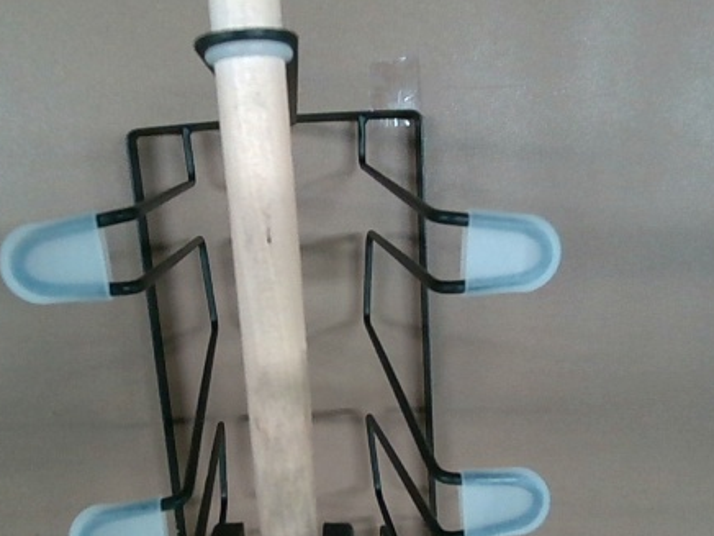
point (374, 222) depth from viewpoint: 0.305 m
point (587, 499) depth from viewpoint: 0.333 m
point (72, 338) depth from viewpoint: 0.299 m
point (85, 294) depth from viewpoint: 0.148 m
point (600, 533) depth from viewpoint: 0.336 m
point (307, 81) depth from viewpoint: 0.294 m
